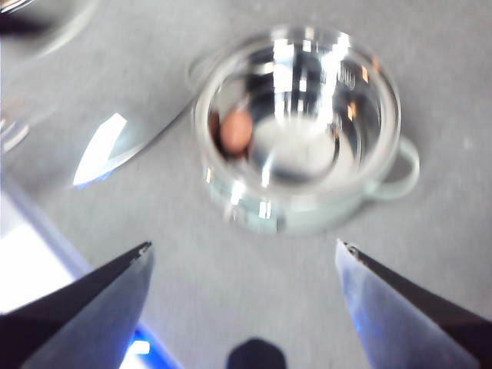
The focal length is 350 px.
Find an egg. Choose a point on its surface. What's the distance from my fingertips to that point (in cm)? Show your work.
Where the fingertips would meet: pixel (251, 250), depth ≈ 13.4 cm
Egg: pixel (236, 127), depth ≈ 44.6 cm
Ahead = object depth - fingertip depth = 44.6 - 13.4 = 31.2 cm
Right of the fingertips ≈ -2.0 cm
Down from the fingertips ≈ -9.9 cm
Straight-line distance = √(ahead² + right² + down²) = √(31.2² + (-2.0)² + (-9.9)²) = 32.8 cm
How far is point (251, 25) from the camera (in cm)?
60.7
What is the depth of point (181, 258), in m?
0.47
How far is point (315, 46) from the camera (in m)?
0.42
